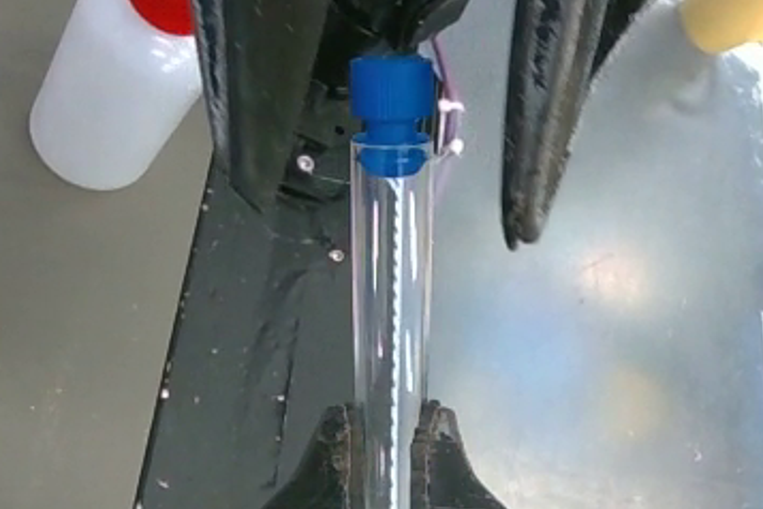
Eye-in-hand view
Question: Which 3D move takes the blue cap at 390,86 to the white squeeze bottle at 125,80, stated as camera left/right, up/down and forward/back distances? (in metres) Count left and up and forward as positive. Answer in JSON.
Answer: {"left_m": 0.104, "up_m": 0.060, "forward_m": 0.204}

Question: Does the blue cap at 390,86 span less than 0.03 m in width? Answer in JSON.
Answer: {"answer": true}

